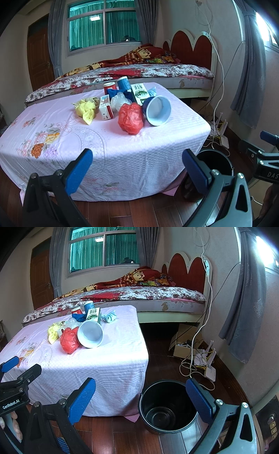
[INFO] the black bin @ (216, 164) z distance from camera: 42 centimeters
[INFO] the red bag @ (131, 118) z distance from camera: 27 centimeters
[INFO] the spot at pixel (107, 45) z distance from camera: 173 centimeters
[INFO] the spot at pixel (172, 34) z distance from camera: 136 centimeters
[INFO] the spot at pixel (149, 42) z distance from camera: 175 centimeters
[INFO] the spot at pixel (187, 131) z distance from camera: 27 centimeters
